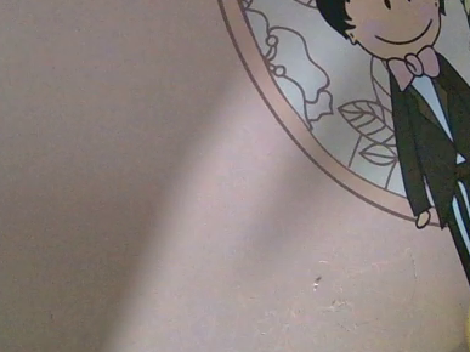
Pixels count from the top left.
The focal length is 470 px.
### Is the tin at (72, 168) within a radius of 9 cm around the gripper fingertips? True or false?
True.

